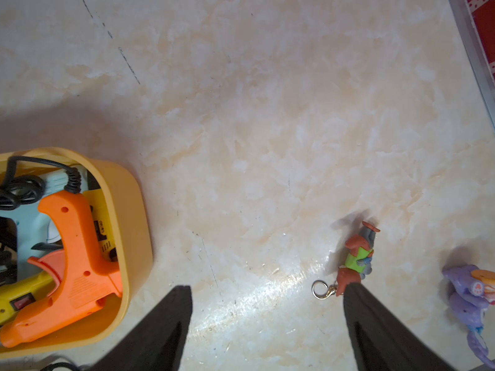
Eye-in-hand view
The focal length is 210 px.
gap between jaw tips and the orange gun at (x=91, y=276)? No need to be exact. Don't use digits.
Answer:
nineteen centimetres
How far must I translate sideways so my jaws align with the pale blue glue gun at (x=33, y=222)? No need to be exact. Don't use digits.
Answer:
left twenty-four centimetres
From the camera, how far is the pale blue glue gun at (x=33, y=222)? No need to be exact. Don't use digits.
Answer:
twenty-two centimetres
